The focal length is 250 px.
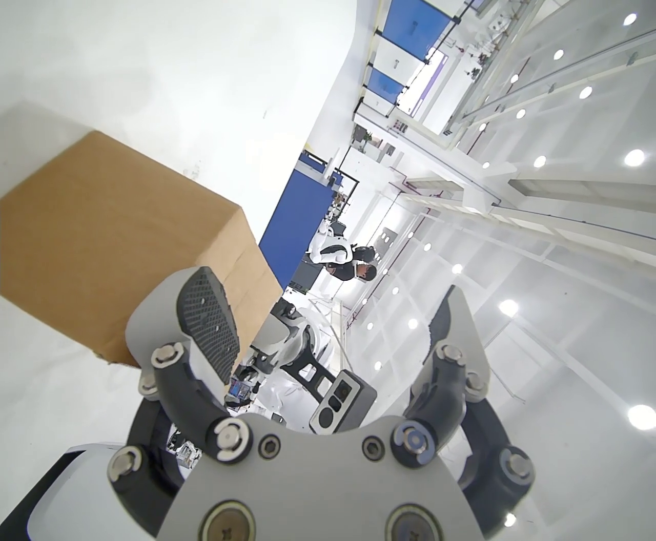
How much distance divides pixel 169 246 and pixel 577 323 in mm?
9108

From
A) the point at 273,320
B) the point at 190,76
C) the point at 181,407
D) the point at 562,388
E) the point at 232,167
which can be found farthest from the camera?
the point at 562,388

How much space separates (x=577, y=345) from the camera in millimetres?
5828

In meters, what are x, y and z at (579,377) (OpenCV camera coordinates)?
(6.475, 2.483, 5.555)

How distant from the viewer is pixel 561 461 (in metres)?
5.185

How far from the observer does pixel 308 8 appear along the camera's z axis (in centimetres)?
23.8

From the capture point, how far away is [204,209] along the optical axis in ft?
0.354

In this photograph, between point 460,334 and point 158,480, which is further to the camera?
point 460,334

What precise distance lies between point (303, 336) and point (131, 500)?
23.3 cm

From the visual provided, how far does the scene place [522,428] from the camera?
6169 millimetres

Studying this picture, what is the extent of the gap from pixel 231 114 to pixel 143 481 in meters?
0.261

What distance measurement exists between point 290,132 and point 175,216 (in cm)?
37.6

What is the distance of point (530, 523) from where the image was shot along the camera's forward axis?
5111 millimetres

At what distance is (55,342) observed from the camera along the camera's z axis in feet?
0.500

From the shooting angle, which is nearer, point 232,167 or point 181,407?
point 181,407

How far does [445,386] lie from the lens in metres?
0.070

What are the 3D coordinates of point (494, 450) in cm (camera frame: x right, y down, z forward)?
(5.0, 4.9, 6.6)

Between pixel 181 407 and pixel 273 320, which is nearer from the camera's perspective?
pixel 181 407

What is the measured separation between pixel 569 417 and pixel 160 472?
8.821 metres

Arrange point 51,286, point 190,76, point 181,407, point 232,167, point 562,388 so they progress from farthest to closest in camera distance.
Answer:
point 562,388, point 232,167, point 190,76, point 51,286, point 181,407

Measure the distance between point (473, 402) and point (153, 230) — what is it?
13.5cm

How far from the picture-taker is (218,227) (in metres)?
0.106

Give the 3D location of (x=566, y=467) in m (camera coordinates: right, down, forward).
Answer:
(5.822, 4.487, 5.054)
